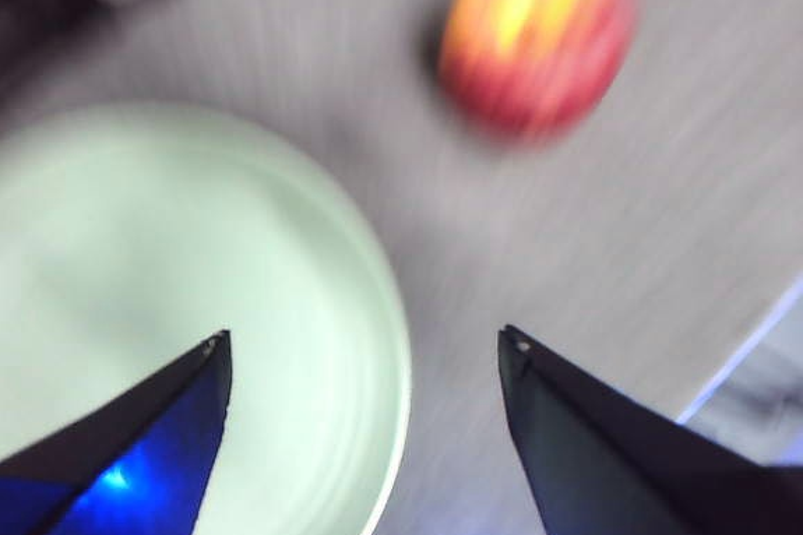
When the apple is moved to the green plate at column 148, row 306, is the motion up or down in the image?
down
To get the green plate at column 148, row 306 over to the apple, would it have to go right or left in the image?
right
